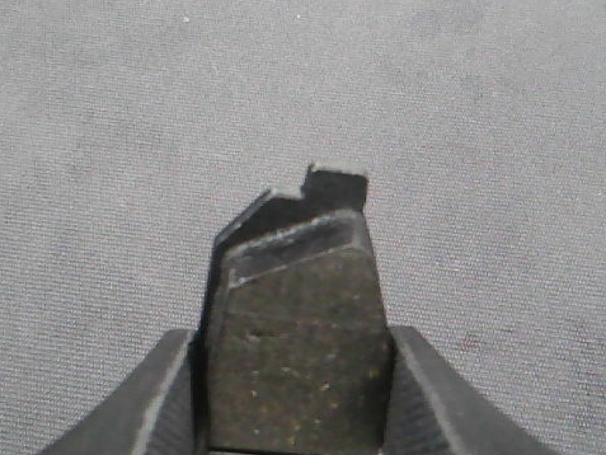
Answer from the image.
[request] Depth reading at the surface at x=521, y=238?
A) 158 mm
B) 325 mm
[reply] B) 325 mm
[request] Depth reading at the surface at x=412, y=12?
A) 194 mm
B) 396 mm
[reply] B) 396 mm
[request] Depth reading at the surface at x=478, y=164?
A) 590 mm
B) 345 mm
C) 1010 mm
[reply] B) 345 mm
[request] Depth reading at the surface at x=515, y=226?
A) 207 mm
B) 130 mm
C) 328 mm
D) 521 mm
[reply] C) 328 mm
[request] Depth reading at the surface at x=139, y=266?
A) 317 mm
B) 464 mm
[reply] A) 317 mm
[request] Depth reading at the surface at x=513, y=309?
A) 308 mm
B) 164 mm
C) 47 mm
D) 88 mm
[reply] A) 308 mm
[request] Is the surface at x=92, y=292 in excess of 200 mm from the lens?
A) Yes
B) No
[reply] A) Yes
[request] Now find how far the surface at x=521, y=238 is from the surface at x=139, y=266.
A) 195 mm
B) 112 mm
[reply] A) 195 mm
